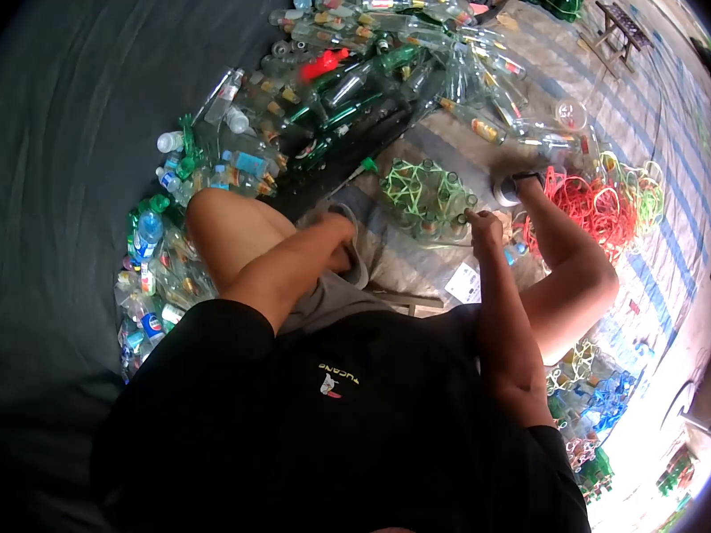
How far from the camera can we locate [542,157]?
0.730 metres

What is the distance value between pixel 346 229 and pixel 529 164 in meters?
0.686

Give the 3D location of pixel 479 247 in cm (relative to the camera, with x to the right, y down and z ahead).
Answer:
(23.8, -3.5, 48.9)

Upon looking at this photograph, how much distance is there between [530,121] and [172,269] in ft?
4.687

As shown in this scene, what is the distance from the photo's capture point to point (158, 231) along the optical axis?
76.8 cm

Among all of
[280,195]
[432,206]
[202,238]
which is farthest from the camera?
[280,195]

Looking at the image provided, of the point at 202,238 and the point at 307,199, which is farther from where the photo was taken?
the point at 307,199

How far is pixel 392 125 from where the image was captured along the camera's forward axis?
2.751ft

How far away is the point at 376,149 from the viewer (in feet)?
2.790

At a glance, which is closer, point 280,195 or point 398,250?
point 398,250

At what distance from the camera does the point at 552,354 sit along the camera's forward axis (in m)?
0.376

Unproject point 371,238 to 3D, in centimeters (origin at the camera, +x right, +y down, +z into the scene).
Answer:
(4.9, -8.7, 85.1)

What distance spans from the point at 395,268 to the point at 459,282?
0.205 meters

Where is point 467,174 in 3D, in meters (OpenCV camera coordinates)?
(0.363, -0.296, 0.797)

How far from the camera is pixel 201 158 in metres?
0.765

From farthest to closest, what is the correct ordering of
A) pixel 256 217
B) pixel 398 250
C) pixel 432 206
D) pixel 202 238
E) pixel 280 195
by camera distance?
pixel 280 195 > pixel 398 250 > pixel 432 206 > pixel 256 217 > pixel 202 238

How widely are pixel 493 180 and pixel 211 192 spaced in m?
0.805

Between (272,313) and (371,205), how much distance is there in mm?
613

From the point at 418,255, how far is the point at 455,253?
0.116m

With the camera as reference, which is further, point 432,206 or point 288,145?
point 288,145

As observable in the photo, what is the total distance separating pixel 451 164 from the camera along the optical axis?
806 mm

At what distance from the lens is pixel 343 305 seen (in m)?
0.487

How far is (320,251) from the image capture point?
18.08 inches
